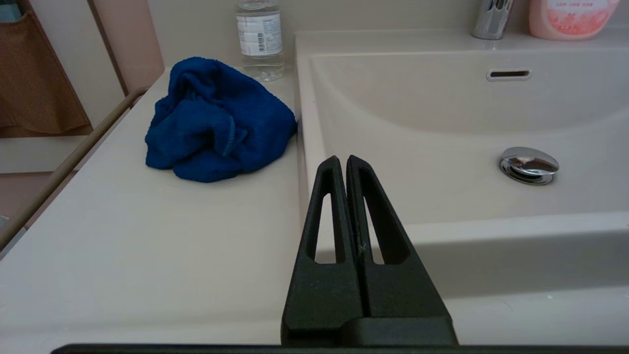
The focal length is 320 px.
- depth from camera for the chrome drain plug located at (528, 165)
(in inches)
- About 16.6 in.
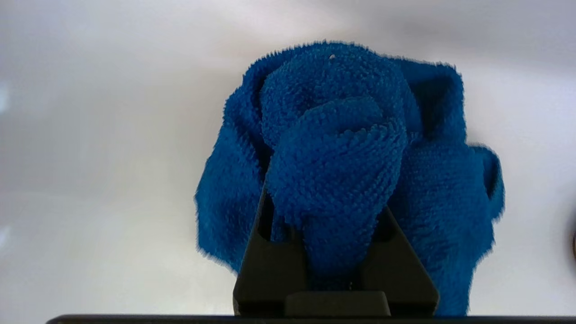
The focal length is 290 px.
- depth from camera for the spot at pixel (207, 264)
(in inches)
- About 7.6 in.
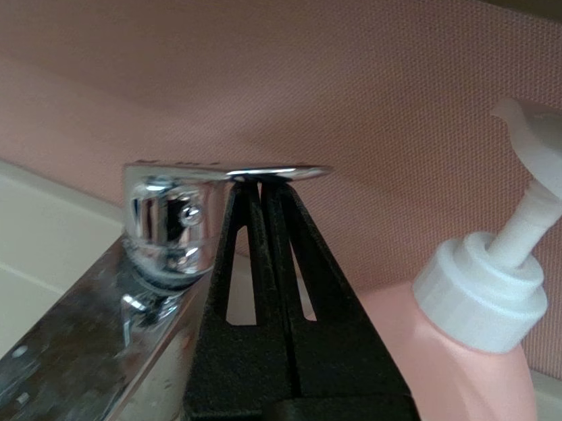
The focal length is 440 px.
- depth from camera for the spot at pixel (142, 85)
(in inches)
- About 9.4 in.
